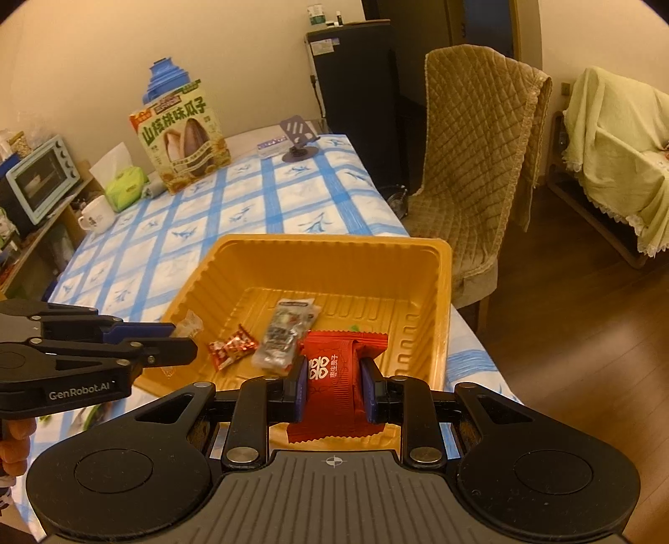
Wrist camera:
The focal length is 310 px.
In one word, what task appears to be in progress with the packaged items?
Sorting
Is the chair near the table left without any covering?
No, it is covered.
what's the gap in depth from the red snack packet at (335, 377) to the red candy at (229, 350)
(Unit: cm) Leave out the unit.
19.0
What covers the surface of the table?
The table is covered with a blue and white checked tablecloth.
